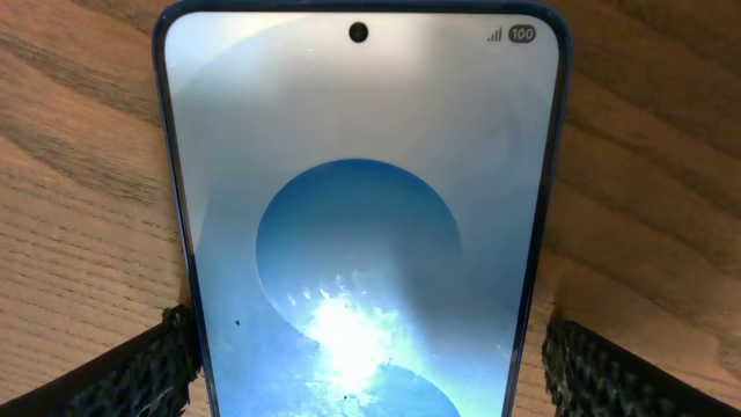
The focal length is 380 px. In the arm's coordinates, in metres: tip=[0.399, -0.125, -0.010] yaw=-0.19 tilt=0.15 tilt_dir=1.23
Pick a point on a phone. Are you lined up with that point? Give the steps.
Phone: pixel (361, 116)
Going straight down, the gripper lands at: (370, 342)
Gap right in the picture ≈ -0.002 m
Gap up in the picture ≈ 0.057 m
Picture right, in the arm's axes = (cos(yaw), sin(yaw)) = (cos(-0.19), sin(-0.19)) = (0.982, -0.189)
Picture up, in the arm's axes = (-sin(yaw), cos(yaw)) = (0.189, 0.982)
Move = gap right × picture right + gap up × picture up = -0.002 × (0.982, -0.189) + 0.057 × (0.189, 0.982) = (0.009, 0.056) m
Target = tip + move = (0.399, -0.125) + (0.009, 0.056) = (0.408, -0.069) m
Distance to move = √(0.009² + 0.056²) = 0.057 m
Lined up (within 0.02 m)? 0.057 ≥ 0.02, so no
